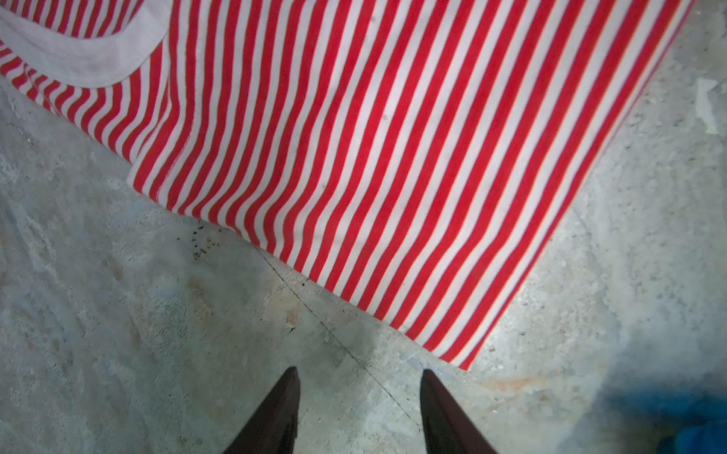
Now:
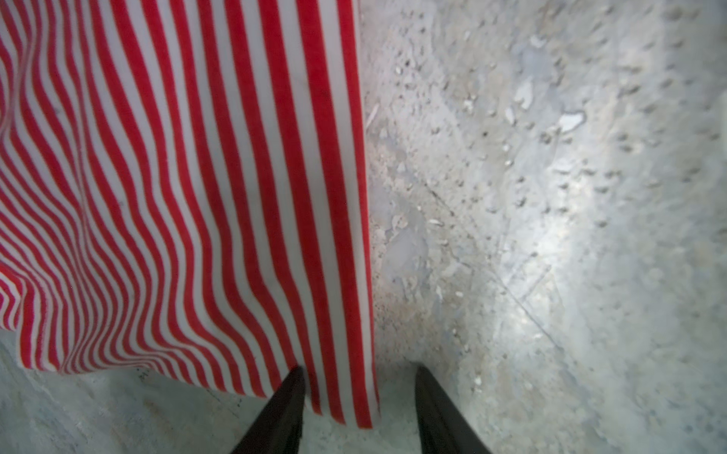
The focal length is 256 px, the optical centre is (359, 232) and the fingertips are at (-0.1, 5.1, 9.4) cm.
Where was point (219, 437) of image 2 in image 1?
[268, 321]
